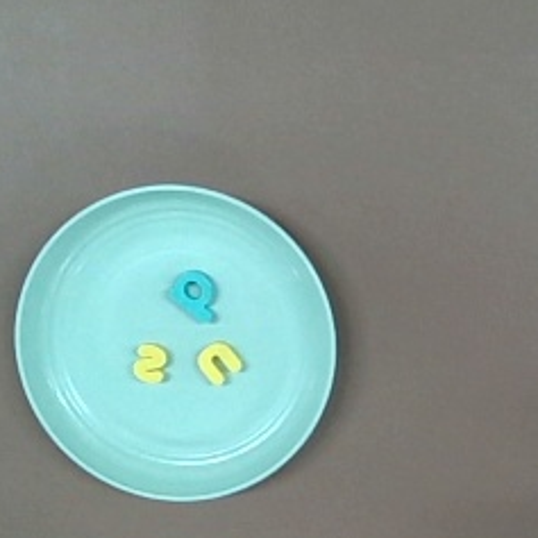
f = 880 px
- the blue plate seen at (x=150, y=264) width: 0.198m.
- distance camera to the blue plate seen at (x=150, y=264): 0.550m.
